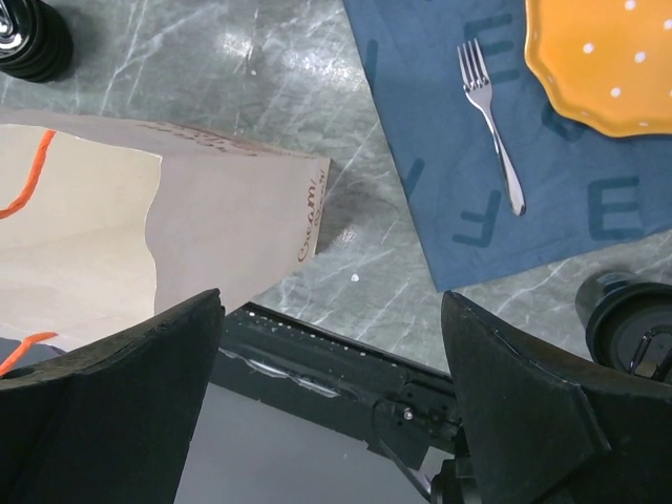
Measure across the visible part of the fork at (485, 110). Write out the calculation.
Physical size ≈ 16.7 cm
Endpoints: (464, 44), (519, 215)
Size in pixels = √((519 - 464)² + (215 - 44)²) = 180 px
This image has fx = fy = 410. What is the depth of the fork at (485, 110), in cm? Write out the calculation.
Depth = focal length · physical size / size in pixels = 410 · 16.7 / 180 = 38.0 cm
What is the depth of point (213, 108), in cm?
45.6
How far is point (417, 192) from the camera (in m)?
0.41
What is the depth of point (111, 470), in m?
0.08
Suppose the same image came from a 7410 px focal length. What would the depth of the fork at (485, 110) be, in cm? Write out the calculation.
Depth = focal length · physical size / size in pixels = 7410 · 16.7 / 180 = 687.5 cm
